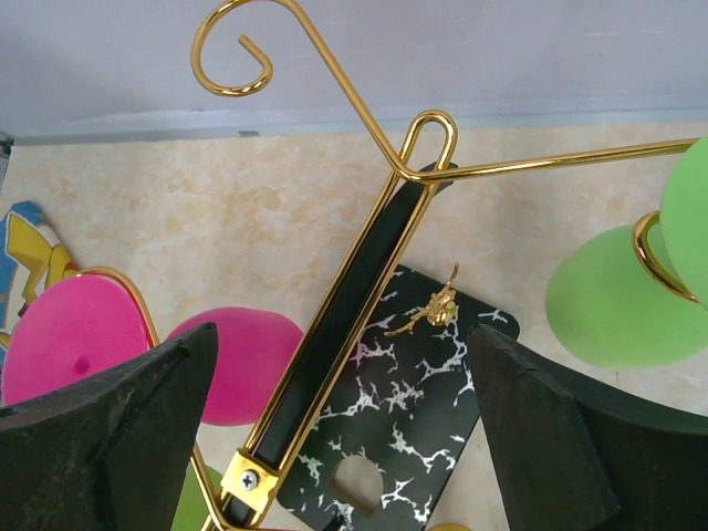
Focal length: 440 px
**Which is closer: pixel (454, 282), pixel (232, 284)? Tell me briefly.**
Pixel (454, 282) is closer.

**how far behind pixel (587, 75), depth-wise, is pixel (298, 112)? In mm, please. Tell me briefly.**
It's 123 mm farther away.

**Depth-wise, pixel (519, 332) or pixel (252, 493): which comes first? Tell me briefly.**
Pixel (252, 493) is in front.

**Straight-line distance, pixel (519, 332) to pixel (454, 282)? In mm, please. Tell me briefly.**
About 77 mm, straight-line.

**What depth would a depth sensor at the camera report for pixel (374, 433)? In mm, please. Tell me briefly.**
Its depth is about 405 mm.

